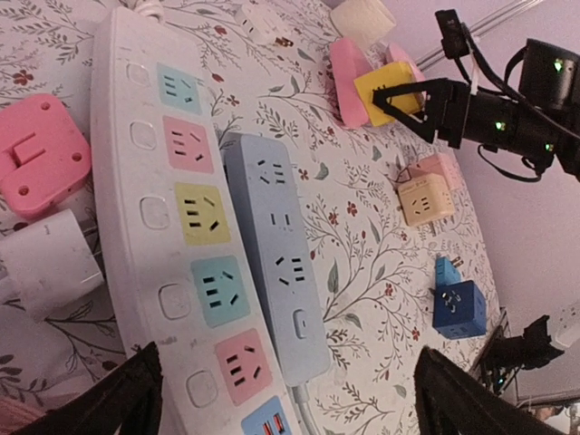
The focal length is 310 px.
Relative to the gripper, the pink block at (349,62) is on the right.
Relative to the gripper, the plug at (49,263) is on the left.
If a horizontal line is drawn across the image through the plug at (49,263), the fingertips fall below it.
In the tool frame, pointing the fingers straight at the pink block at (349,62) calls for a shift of 0.074 meters right and 0.106 meters up.
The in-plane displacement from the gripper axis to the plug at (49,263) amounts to 0.107 meters left and 0.020 meters up.
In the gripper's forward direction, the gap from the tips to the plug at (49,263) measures 0.026 meters.
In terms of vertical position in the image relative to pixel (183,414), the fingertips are further up.
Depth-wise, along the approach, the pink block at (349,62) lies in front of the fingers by 0.325 meters.
